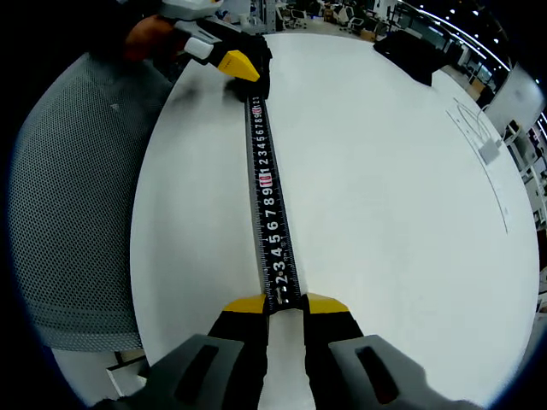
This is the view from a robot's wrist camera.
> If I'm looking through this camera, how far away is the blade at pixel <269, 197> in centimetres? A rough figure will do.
14 cm
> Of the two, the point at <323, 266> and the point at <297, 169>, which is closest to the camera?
the point at <323, 266>
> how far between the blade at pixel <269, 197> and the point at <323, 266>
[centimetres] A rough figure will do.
7 cm
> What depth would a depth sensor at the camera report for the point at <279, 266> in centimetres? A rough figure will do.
12 cm
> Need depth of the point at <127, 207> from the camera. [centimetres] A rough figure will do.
16 cm
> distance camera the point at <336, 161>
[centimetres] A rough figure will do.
17 cm
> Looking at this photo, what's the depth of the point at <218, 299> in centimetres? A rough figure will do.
12 cm
